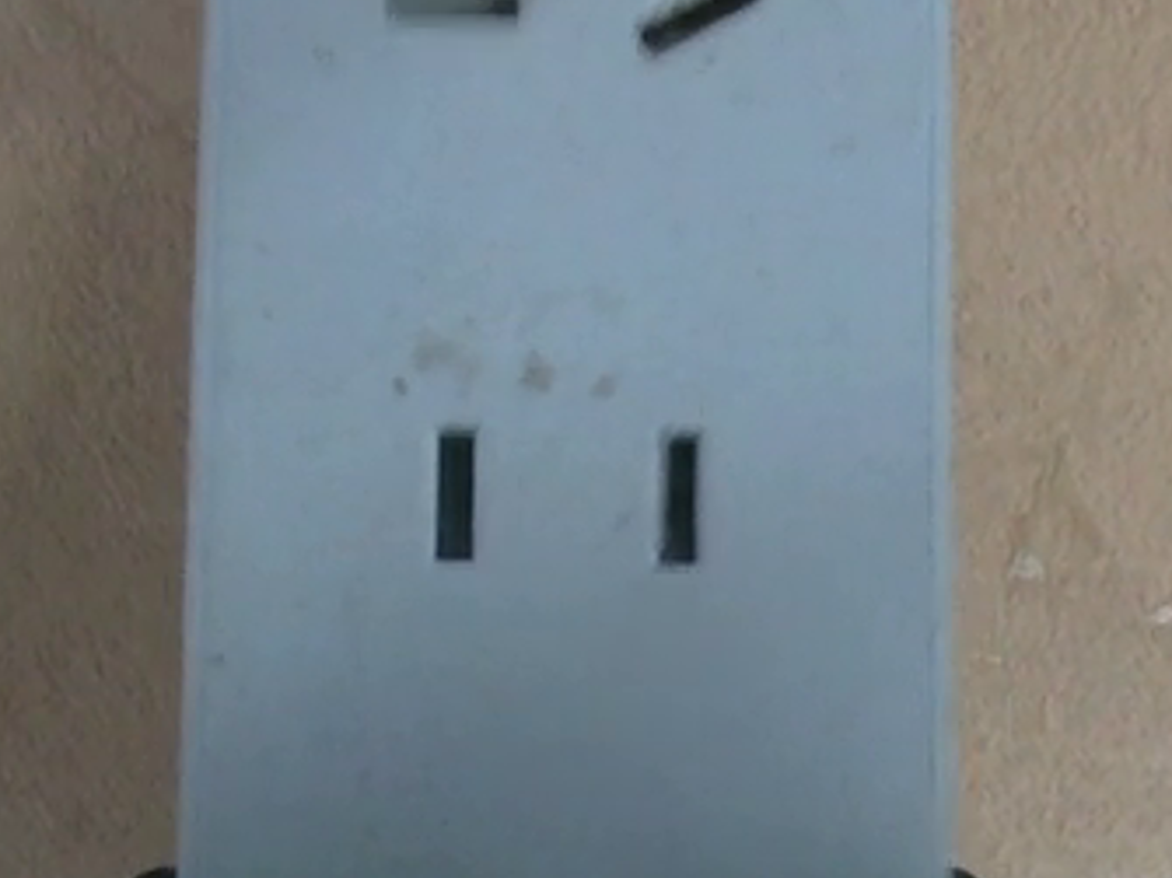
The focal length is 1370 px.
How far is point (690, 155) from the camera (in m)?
0.079
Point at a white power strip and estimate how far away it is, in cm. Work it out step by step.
Position in the image: (568, 774)
Edge pixels: (194, 461), (942, 461)
Apparent size = 942 - 194 = 748 px
True size ≈ 4.3 cm
Distance = focal length * true size / apparent size = 1370 * 4.3 / 748 = 7.9 cm
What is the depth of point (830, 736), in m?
0.077
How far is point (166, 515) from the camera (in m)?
0.107
